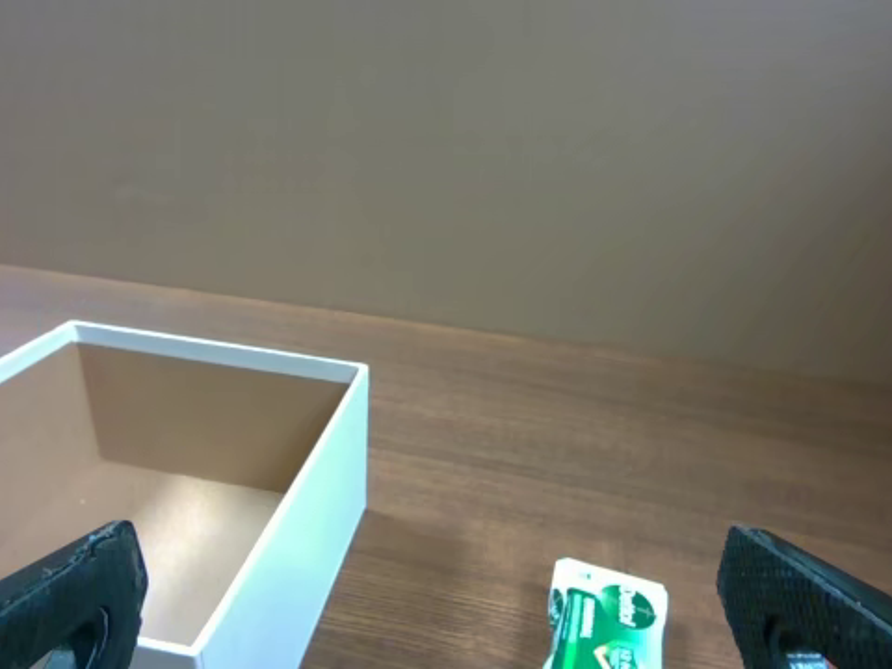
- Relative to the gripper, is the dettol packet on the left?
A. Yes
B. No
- B
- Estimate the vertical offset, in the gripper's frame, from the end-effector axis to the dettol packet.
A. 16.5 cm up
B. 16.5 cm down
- B
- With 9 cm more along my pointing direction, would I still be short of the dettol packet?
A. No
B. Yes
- B
